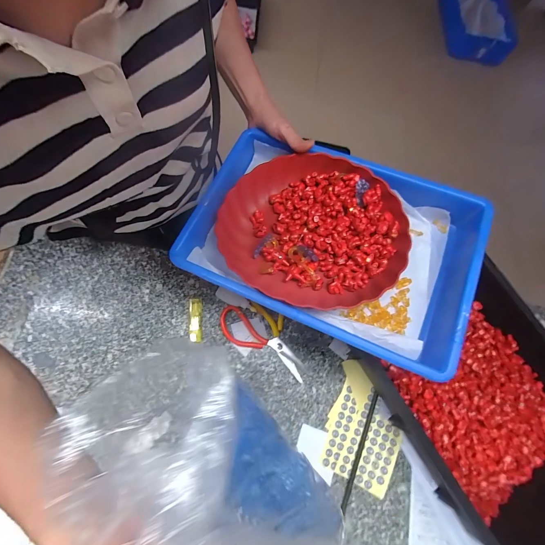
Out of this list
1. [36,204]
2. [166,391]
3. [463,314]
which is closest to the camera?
[36,204]

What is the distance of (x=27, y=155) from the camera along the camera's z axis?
0.202 metres

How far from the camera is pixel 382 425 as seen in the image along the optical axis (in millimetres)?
486

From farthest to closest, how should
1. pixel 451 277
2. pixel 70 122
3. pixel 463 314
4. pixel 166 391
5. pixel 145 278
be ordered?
pixel 145 278, pixel 166 391, pixel 451 277, pixel 463 314, pixel 70 122

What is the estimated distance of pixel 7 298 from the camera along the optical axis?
479 millimetres

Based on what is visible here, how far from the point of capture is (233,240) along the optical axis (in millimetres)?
397

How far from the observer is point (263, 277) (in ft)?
1.273

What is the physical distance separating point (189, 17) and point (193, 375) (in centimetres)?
46.8

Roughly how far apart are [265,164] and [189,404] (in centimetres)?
41.2

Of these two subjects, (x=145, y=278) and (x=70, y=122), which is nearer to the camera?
(x=70, y=122)

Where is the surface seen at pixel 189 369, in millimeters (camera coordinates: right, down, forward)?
(-146, 170, 486)

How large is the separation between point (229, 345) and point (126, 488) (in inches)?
12.06

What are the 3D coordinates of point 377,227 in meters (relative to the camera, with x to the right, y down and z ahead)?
(0.145, -0.062, 0.379)

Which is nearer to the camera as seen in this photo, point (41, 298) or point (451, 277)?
point (451, 277)

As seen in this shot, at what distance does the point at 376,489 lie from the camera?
454mm

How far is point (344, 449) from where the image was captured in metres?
0.476

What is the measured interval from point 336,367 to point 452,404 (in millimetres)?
203

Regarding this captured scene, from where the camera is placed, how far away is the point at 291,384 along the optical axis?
1.628 feet

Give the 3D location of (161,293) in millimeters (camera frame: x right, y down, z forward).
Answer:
(-206, 39, 516)

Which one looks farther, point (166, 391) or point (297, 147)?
point (166, 391)

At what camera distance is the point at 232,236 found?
1.312 feet

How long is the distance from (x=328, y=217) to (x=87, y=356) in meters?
0.457

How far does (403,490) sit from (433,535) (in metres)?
0.078
